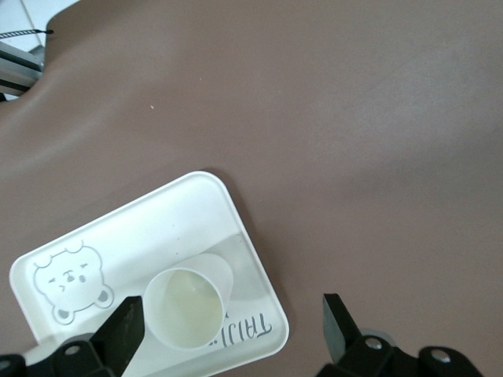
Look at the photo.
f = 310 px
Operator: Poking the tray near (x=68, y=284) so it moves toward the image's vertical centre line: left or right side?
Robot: Left
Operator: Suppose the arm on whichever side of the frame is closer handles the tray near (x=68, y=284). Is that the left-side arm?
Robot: Yes
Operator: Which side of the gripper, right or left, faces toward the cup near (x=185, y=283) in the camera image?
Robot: Left
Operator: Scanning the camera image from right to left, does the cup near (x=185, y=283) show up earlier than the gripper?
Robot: No
